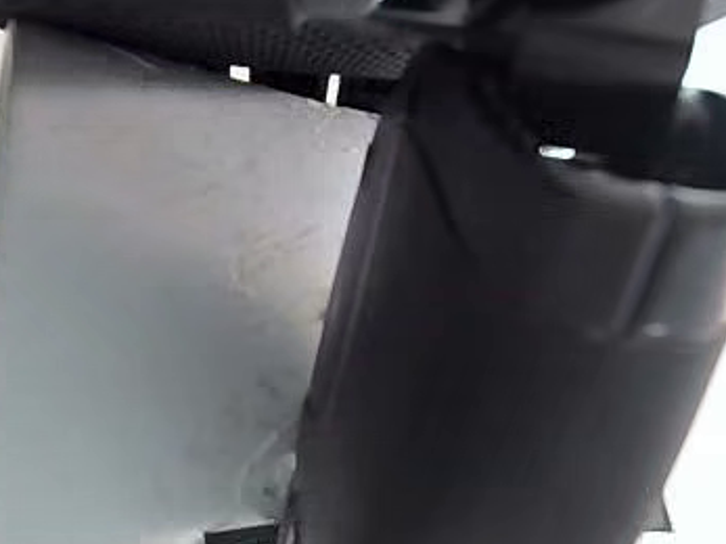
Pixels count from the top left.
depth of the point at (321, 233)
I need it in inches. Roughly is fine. Approximately 4 inches
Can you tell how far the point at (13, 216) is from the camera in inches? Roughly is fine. Approximately 3 inches
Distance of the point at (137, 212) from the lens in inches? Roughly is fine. Approximately 4 inches
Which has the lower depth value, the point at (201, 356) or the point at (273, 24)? The point at (273, 24)
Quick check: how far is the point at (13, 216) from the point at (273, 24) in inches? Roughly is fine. Approximately 2 inches
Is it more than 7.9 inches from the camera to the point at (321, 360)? No
